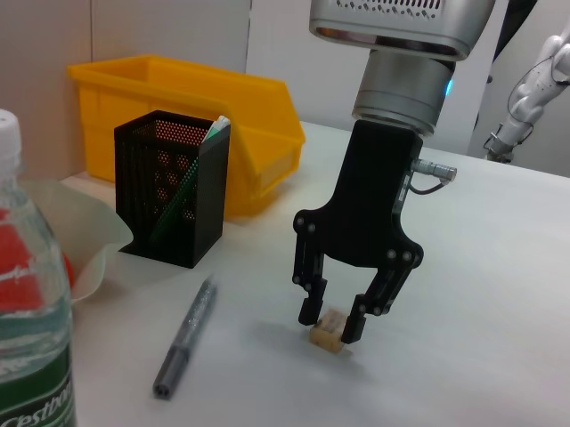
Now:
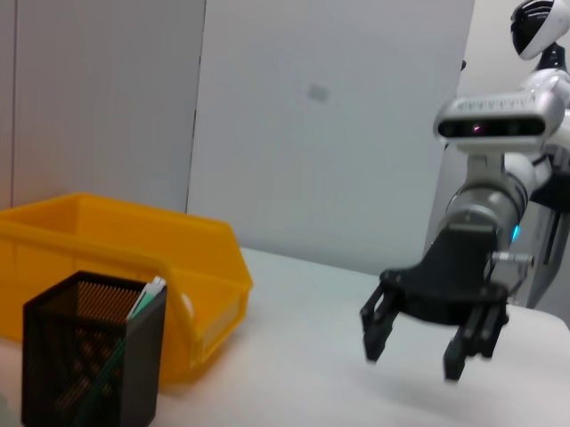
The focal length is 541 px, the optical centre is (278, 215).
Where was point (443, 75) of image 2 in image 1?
out of view
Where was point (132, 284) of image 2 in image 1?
[200, 122]
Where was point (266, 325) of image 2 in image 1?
[316, 180]
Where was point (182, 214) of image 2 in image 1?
[241, 73]
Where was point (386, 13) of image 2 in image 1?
out of view
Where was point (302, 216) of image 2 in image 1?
[355, 89]
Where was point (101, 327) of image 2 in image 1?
[179, 147]
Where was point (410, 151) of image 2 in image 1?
hidden
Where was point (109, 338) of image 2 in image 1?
[185, 157]
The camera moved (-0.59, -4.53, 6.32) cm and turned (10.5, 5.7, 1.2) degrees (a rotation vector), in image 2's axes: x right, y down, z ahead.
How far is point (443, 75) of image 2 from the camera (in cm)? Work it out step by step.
In image 1: out of view, so can't triangulate
Depth ≈ 80.9 cm
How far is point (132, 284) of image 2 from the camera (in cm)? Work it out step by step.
In image 1: (200, 122)
Lens distortion: small
Corrected for the turn = (200, 122) rotated by (-10.5, -5.7, -1.2) degrees = (145, 224)
Shift in y = 224 - 284 = -60 px
Pixels from centre = 224 - 215 = 9 px
Depth = (focal length · move down - pixels from centre · move ahead) / shift = (541 · (-4.53) - 9 · 6.32) / (-60) = (-2450.73 - 56.88) / (-60) = -2507.61 / (-60) = 41.8 cm
